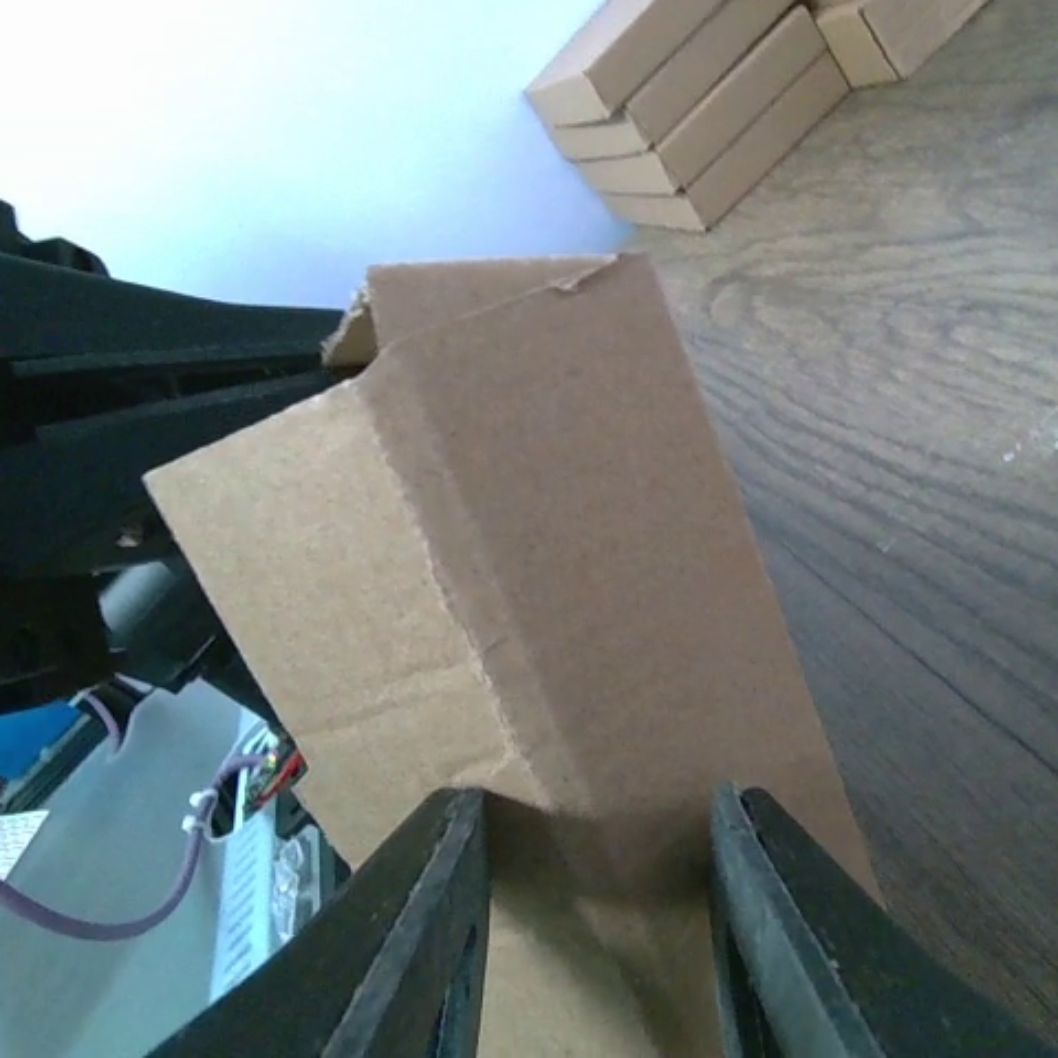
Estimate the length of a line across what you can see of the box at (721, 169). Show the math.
Actual size ≈ 17.5 cm
Endpoints: (638, 223), (847, 89)
Size in pixels = √((847 - 638)² + (223 - 89)²) = 248 px
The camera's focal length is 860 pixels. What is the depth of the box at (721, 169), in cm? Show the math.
Depth = focal length · actual size / size in pixels = 860 · 17.5 / 248 = 60.7 cm
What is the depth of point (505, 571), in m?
0.091
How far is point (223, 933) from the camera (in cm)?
40.6
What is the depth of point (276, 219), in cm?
68.5
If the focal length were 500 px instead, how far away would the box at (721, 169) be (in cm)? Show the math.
Depth = focal length · actual size / size in pixels = 500 · 17.5 / 248 = 35.3 cm
